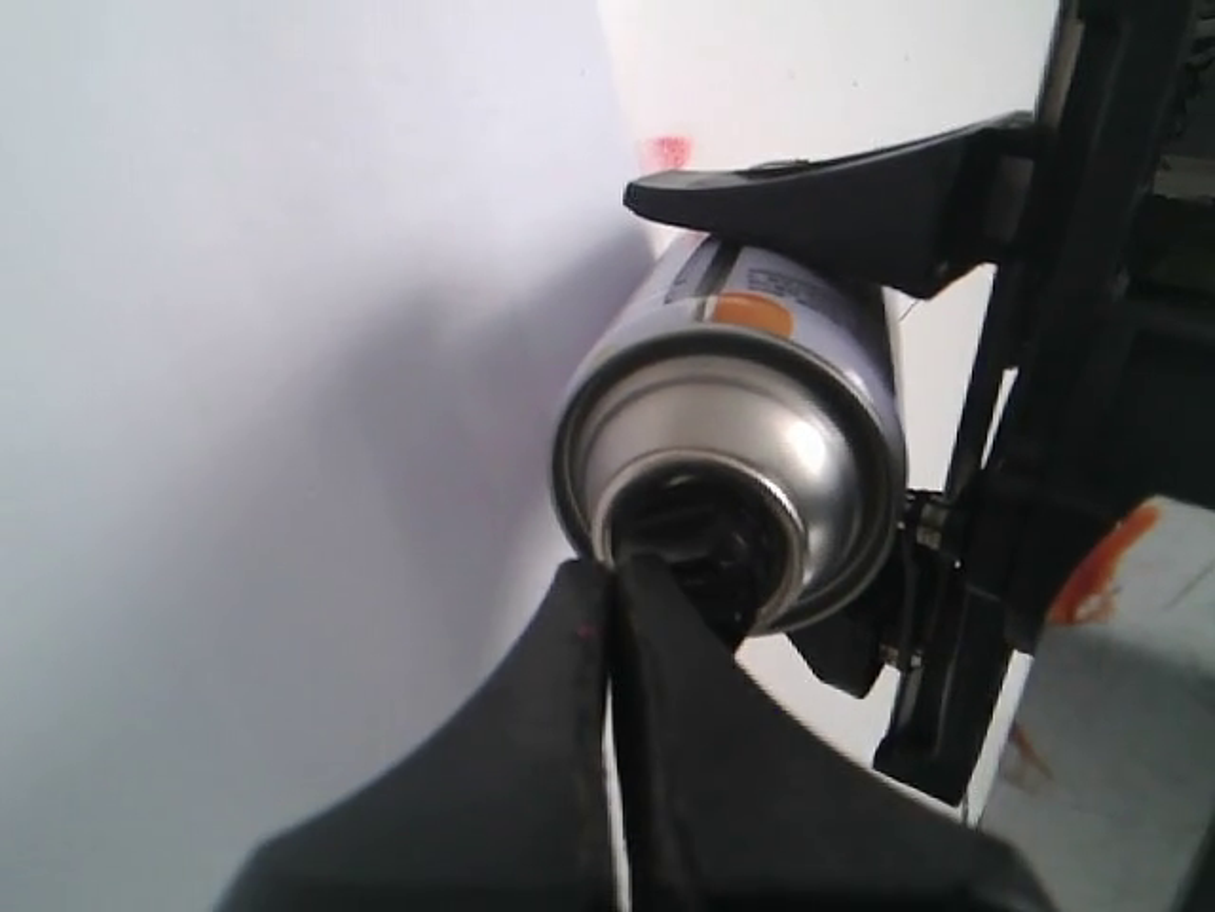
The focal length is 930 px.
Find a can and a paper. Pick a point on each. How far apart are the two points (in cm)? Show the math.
Can: at (728, 441), depth ≈ 13.9 cm
Paper: at (323, 246), depth ≈ 20.6 cm
Offset in the image plane ≈ 9.0 cm
Depth offset = 20.6 − 13.9 = 6.7 cm
Total distance = √(offset in the image plane² + depth offset²) = √(9.0² + 6.7²) = 11.2 cm
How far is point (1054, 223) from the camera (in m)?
0.162
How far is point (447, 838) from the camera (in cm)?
5.7
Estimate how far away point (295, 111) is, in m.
0.199
